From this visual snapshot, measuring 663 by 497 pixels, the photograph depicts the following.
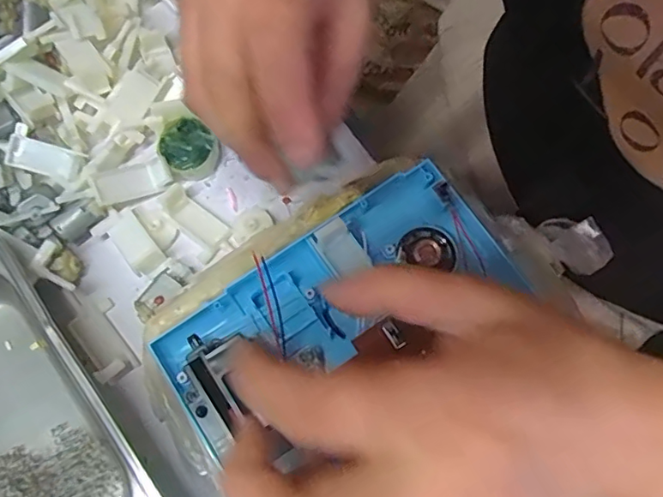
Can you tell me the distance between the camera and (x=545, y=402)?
0.512 ft

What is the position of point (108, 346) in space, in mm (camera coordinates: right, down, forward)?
(-119, 52, 282)

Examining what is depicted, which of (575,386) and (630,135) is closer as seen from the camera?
(575,386)

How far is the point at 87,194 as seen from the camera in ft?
0.938

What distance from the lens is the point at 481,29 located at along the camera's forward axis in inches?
15.30

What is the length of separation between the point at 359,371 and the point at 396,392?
0.041 ft

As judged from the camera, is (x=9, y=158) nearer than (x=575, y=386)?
No

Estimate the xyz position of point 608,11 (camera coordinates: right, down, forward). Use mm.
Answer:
(97, -84, 194)

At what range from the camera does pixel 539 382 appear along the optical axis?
15.8 centimetres

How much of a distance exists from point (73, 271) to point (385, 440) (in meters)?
0.210

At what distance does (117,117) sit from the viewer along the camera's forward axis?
299 millimetres

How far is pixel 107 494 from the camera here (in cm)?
25.8

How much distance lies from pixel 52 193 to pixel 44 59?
0.275ft

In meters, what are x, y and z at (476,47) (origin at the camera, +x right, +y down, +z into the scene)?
(0.103, -0.143, 0.387)

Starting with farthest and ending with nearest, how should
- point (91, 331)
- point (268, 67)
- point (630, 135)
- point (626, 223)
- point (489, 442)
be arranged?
point (626, 223) → point (91, 331) → point (630, 135) → point (268, 67) → point (489, 442)

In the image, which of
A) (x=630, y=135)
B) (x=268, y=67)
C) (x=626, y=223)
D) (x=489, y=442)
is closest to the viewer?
(x=489, y=442)

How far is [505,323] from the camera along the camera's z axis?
0.171 m

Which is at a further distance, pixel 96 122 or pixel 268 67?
pixel 96 122

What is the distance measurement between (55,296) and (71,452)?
0.260 ft

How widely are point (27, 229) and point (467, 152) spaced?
282 millimetres

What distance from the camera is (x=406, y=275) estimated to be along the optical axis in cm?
19.2

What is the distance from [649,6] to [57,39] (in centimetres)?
28.8

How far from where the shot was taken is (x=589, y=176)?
0.420 meters
